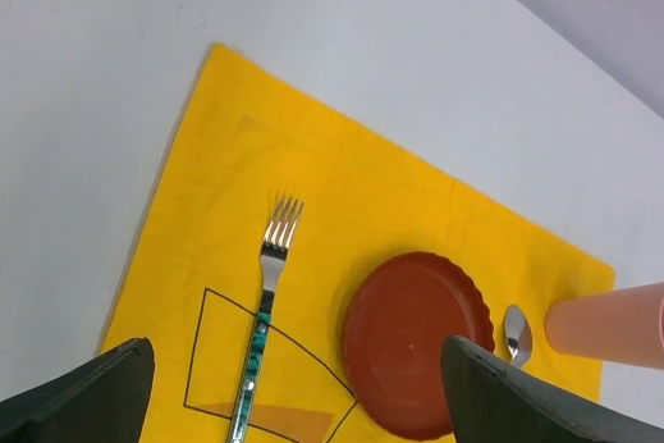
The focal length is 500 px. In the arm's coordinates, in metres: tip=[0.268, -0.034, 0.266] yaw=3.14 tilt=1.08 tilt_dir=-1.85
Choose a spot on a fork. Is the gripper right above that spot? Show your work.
Fork: pixel (278, 237)
Going straight down, the gripper lands at: (146, 355)
Offset right in the picture ≈ 0.104 m
Offset up in the picture ≈ 0.099 m
Picture right, in the arm's axes = (cos(yaw), sin(yaw)) = (cos(3.14), sin(3.14)) = (-1.000, 0.002)
Picture up, in the arm's axes = (-sin(yaw), cos(yaw)) = (-0.002, -1.000)
Move = offset right × picture right + offset up × picture up = 0.104 × (-1.000, 0.002) + 0.099 × (-0.002, -1.000) = (-0.104, -0.099) m
New position = tip + move = (0.268, -0.034) + (-0.104, -0.099) = (0.164, -0.133) m
Length of the move = √((-0.104)² + (-0.099)²) = 0.144 m
Lined up (within 0.02 m)? 0.144 ≥ 0.02, so no
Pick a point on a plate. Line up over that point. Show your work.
Plate: pixel (417, 298)
Going straight down, the gripper lands at: (146, 355)
Offset right in the picture ≈ 0.251 m
Offset up in the picture ≈ 0.053 m
Picture right, in the arm's axes = (cos(yaw), sin(yaw)) = (cos(3.14), sin(3.14)) = (-1.000, 0.002)
Picture up, in the arm's axes = (-sin(yaw), cos(yaw)) = (-0.002, -1.000)
Move = offset right × picture right + offset up × picture up = 0.251 × (-1.000, 0.002) + 0.053 × (-0.002, -1.000) = (-0.251, -0.052) m
New position = tip + move = (0.268, -0.034) + (-0.251, -0.052) = (0.017, -0.086) m
Length of the move = √((-0.251)² + (-0.052)²) = 0.256 m
Lined up before moving (within 0.02 m)? 0.256 ≥ 0.02, so no
